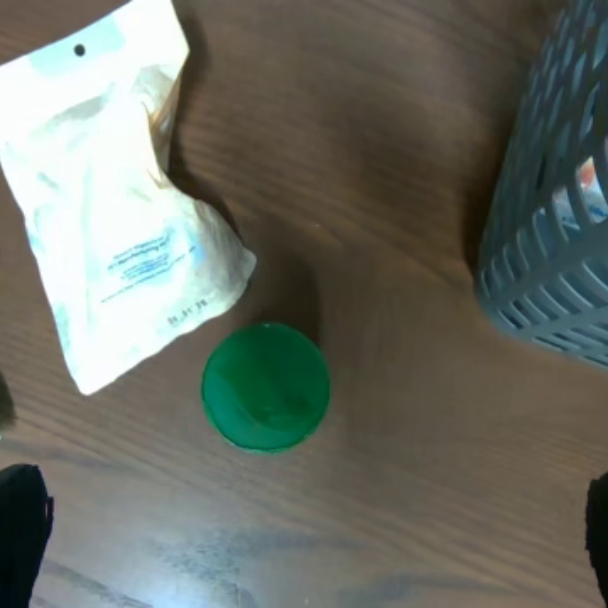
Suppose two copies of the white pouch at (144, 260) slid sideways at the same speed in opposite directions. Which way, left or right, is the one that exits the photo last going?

right

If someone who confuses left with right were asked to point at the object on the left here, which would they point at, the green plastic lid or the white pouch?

the green plastic lid

